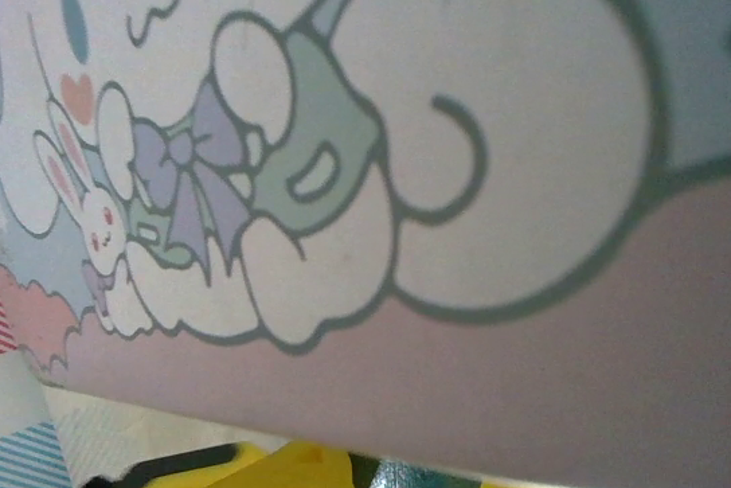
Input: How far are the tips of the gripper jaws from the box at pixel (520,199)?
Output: 2.5 in
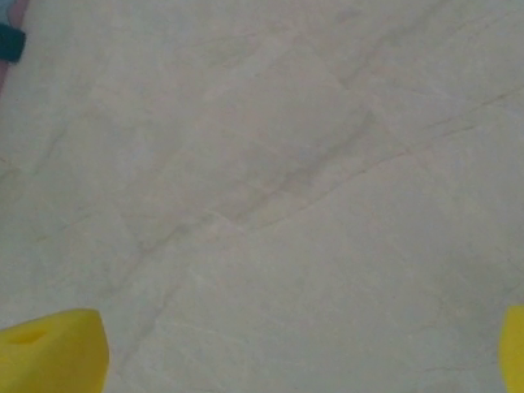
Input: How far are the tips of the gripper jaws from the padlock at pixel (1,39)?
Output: 14.2 in
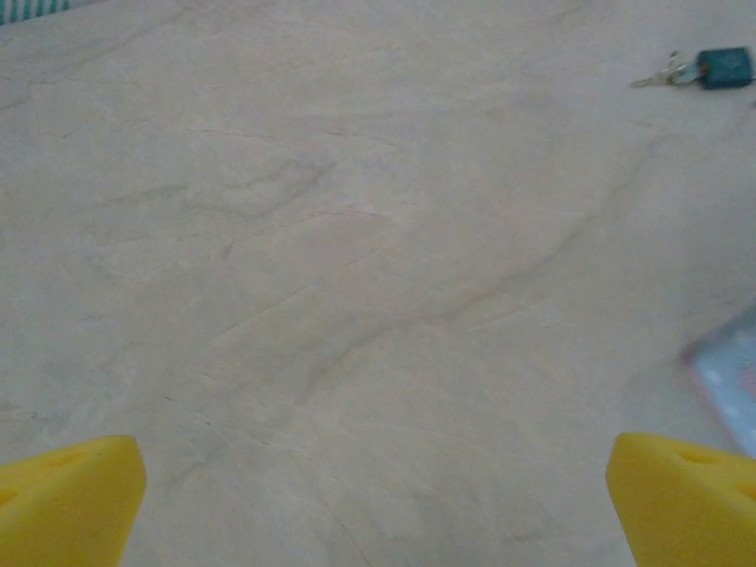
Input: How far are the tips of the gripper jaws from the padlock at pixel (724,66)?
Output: 12.7 in
